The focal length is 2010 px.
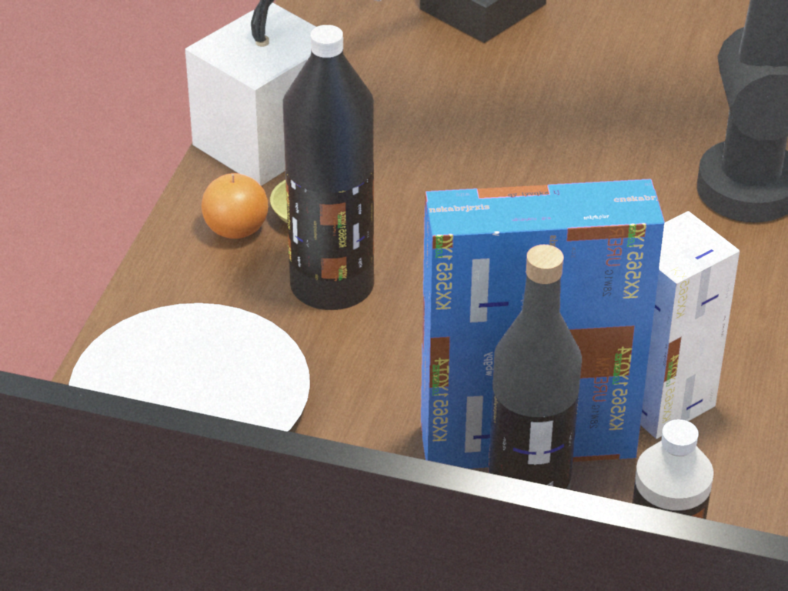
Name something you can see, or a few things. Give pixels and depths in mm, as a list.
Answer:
- bottle [536, 383]: 1717 mm

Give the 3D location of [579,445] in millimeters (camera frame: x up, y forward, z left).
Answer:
(-142, 1894, -175)

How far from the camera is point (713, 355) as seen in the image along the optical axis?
190.7cm

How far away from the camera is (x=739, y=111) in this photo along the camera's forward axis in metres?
2.08

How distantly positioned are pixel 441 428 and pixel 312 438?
0.56 metres

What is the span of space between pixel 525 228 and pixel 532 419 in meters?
0.17

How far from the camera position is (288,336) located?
200.5 cm

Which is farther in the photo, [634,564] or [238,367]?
[238,367]

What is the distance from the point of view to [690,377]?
1905mm

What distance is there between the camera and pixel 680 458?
172.5cm

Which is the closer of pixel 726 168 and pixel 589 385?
pixel 589 385

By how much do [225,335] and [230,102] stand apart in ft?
0.95

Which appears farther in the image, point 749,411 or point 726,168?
point 726,168

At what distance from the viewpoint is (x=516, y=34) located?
2436 millimetres

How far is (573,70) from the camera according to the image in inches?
93.74

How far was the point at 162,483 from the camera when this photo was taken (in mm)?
1358

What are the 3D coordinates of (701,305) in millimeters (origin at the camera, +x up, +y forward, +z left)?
(-9, 1843, -282)

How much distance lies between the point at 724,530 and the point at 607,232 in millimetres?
506
